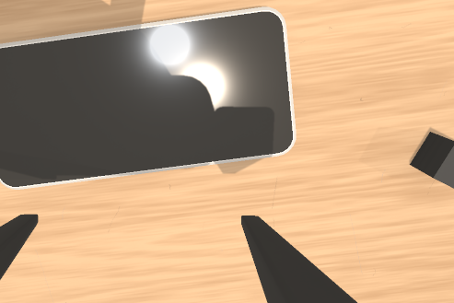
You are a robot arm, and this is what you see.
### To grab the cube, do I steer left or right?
Right for the cube.

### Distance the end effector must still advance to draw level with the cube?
Around 24 mm forward.

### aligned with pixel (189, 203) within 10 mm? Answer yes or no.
No

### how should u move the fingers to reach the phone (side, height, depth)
Travel 3 mm to the left, 43 mm up and 35 mm forward.

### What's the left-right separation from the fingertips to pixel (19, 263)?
Roughly 66 mm to the left.

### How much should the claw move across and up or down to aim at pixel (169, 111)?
Go 12 mm to the right and 37 mm up.

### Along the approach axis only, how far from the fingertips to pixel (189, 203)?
That'd be 45 mm.

